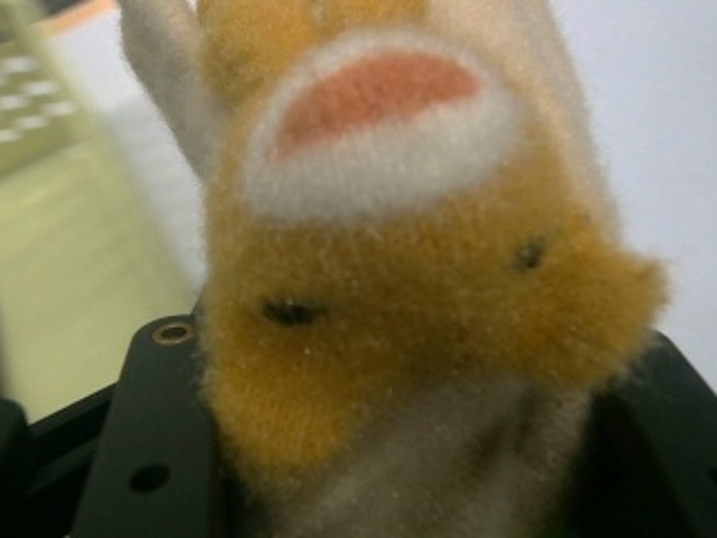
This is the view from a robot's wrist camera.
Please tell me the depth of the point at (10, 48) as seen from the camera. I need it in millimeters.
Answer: 203
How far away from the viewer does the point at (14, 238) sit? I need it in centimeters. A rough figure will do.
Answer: 24
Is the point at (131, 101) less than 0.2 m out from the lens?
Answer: No
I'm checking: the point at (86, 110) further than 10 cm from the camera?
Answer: Yes
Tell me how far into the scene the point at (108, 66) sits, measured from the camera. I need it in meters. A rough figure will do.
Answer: 0.27
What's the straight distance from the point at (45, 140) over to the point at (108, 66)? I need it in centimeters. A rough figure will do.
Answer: 6
